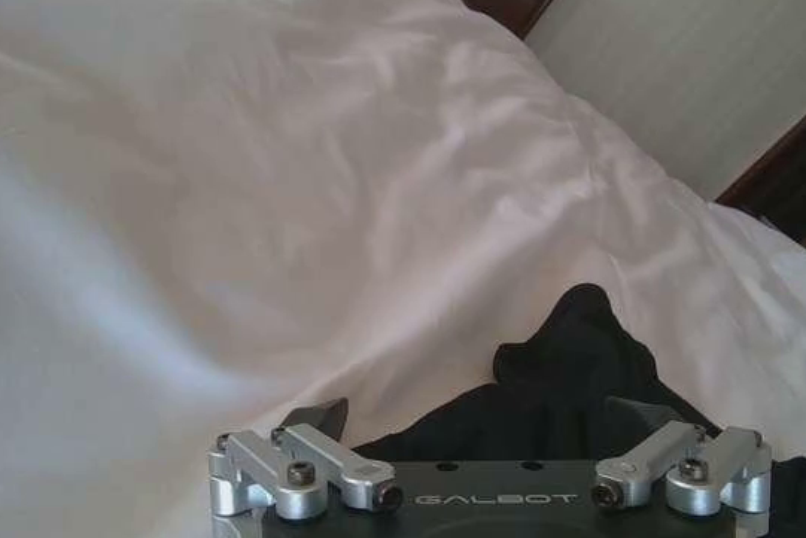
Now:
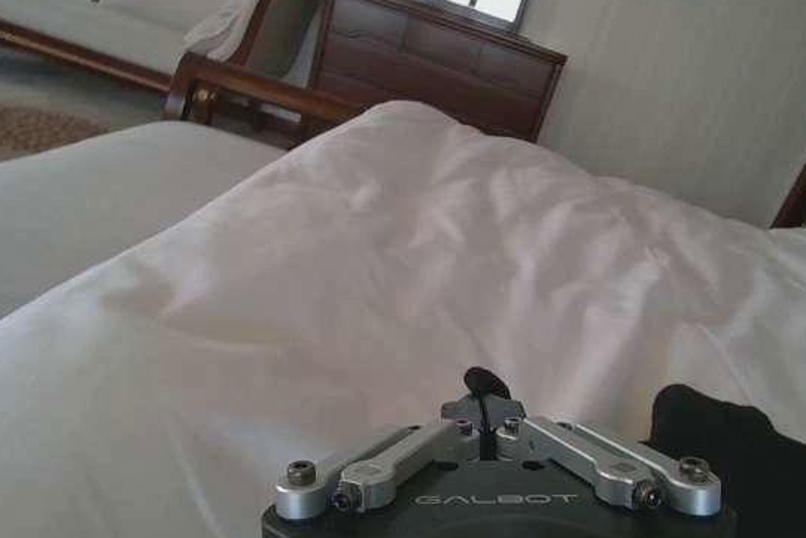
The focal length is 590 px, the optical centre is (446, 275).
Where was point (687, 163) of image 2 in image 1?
[656, 119]
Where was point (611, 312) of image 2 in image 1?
[526, 210]
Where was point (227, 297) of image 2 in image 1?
[29, 2]
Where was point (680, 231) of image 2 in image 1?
[626, 168]
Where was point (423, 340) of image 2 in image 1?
[296, 159]
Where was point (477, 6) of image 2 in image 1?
out of view
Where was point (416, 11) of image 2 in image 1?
out of view
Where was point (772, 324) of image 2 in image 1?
[680, 279]
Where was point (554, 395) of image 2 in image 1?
[428, 267]
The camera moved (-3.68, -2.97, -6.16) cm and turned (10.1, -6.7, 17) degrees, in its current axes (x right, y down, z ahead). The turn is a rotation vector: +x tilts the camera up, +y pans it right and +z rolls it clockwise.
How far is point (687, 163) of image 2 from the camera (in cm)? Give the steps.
Match in image 1: (656, 119)
Lens distortion: small
Without the rotation = (656, 119) rotated by (-10.1, 6.7, -17) degrees = (685, 156)
Disparity in y = 156 − 163 = -7 px, too small to triangulate
Depth by eye ≈ 339.4 cm
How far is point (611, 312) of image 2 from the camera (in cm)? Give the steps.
Match in image 1: (526, 210)
Lens distortion: small
Without the rotation = (526, 210) rotated by (-10.1, 6.7, -17) degrees = (588, 281)
Disparity in y = 281 − 312 = -31 px
Pixels from centre = 281 − 275 = 6 px
Depth = (focal length × move down − pixels from centre × move ahead) / disparity = (590 × (-2.97) − 6 × (-6.16)) / (-31) = (-1752.3 − (-36.96)) / (-31) = -1715.34 / (-31) = 55.3 cm
